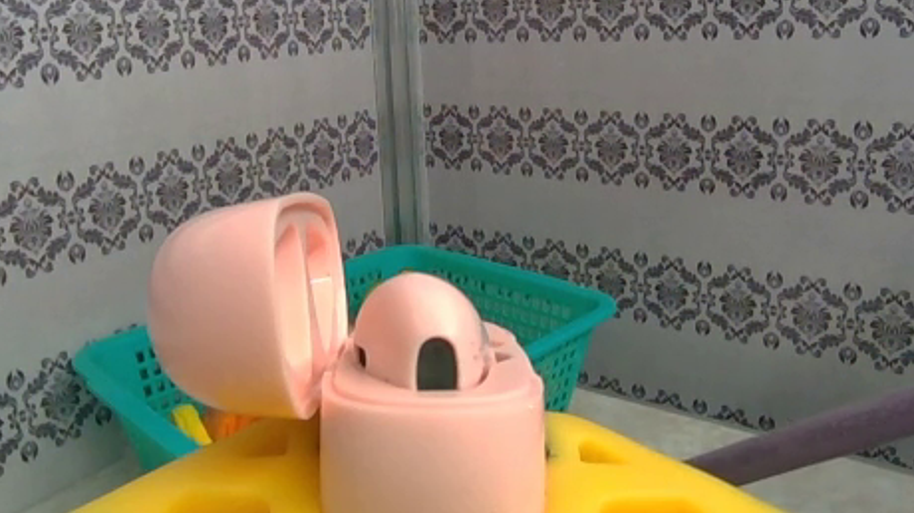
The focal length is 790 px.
In a left-to-right mirrored copy of this picture, which half holds the lid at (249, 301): right or left?
Right.
Is a rightward sweep from the image centre the one that risks meeting the lid?
No.
